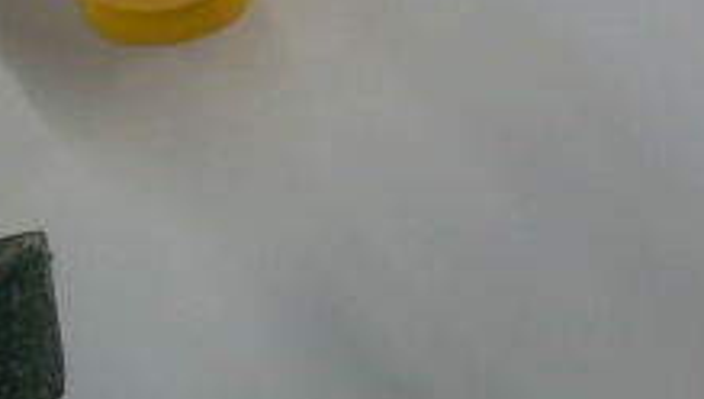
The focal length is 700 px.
> Figure out whether the spot at [541, 127] or the spot at [75, 323] is nearer the camera.
A. the spot at [75, 323] B. the spot at [541, 127]
A
> Estimate the distance that separates the spot at [676, 262] and the spot at [114, 249].
A. 7.2 centimetres B. 15.2 centimetres
B
> Less than 34 centimetres between the lens and the spot at [676, 262]?
A. No B. Yes
B
> How far is the spot at [673, 191] from the spot at [618, 278]?
A. 1.5 centimetres B. 3.3 centimetres C. 7.1 centimetres D. 15.3 centimetres
B
> I'd like the distance from the camera to the spot at [618, 278].
A. 18.8 centimetres B. 39.9 centimetres
A
> Is the camera more than 41 centimetres away from the spot at [306, 88]?
A. Yes B. No
B
